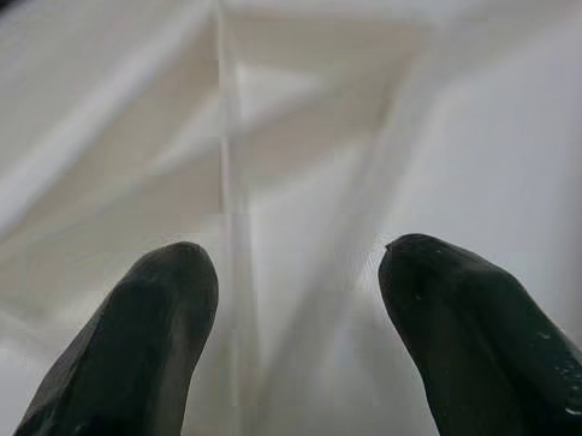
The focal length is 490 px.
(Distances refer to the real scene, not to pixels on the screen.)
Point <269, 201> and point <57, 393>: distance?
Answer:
110 millimeters.
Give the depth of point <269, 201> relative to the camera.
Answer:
163 millimeters.
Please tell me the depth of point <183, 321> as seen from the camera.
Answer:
77 millimeters.
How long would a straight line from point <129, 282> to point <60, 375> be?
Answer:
18 millimeters.
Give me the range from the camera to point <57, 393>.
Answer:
60 millimeters.
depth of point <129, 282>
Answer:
75 millimeters.
